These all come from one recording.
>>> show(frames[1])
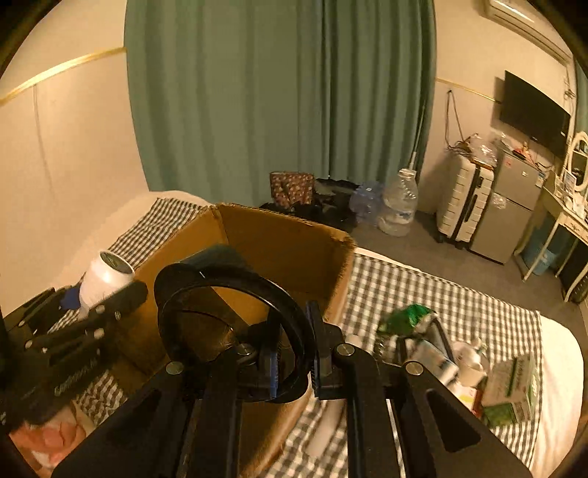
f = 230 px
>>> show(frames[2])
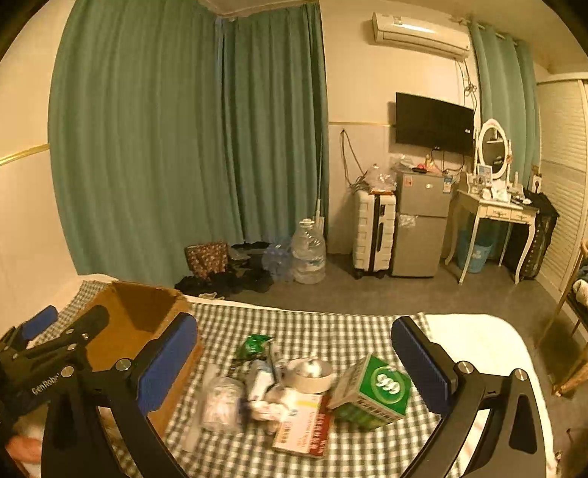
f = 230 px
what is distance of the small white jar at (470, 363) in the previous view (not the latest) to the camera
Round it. 21 centimetres.
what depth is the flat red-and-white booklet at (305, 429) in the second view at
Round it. 25 centimetres.
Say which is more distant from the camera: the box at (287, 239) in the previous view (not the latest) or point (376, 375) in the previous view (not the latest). The box at (287, 239) in the previous view (not the latest).
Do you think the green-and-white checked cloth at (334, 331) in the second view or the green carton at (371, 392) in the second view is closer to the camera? The green carton.
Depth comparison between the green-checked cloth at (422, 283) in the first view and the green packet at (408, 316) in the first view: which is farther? The green-checked cloth.
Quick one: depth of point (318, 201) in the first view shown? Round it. 151 centimetres.
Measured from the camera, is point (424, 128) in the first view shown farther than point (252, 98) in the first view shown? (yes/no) Yes.
